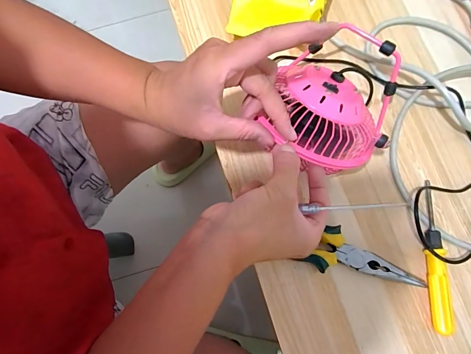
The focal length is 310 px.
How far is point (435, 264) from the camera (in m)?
0.307
